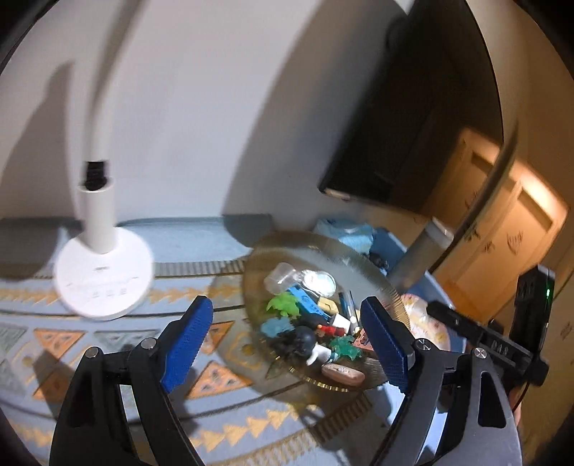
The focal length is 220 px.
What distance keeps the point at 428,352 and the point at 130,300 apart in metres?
0.28

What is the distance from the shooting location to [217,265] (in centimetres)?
33.5

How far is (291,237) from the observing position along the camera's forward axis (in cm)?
35.0

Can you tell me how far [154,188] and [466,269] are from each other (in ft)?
11.79

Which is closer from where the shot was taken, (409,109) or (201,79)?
(201,79)

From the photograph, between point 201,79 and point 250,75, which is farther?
point 250,75

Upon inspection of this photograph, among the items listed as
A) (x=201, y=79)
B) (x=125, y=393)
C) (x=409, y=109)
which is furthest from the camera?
(x=409, y=109)

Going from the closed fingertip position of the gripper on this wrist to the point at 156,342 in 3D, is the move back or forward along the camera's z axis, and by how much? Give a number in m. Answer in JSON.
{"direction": "back", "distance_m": 0.062}

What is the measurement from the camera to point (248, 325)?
0.909 ft

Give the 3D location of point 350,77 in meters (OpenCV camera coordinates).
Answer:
(0.113, -0.276, 0.290)

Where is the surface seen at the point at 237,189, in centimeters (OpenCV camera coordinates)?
(-8.0, -8.6, 36.5)

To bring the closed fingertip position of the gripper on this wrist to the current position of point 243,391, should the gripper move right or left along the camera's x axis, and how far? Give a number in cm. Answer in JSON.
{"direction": "left", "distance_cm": 4.6}

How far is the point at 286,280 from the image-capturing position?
326mm

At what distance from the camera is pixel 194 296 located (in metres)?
0.28

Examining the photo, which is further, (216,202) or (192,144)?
(216,202)

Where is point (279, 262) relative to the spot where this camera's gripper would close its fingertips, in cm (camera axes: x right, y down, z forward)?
(-0.7, 0.0, 20.8)

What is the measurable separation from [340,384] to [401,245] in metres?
0.43

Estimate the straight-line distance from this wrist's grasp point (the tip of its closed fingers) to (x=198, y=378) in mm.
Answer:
163

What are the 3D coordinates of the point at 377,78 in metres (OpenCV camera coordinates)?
(0.124, -0.214, 0.216)

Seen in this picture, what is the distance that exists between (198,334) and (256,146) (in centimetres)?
30.1

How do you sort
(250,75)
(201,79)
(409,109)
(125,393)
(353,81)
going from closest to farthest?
(125,393) < (201,79) < (250,75) < (409,109) < (353,81)

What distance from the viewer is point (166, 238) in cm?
32.4

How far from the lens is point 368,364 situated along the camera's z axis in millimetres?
254

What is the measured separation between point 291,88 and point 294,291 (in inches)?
12.34

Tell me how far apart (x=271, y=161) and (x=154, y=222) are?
22.5 cm

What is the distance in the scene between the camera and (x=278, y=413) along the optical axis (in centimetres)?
19.3

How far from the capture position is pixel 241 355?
0.782ft
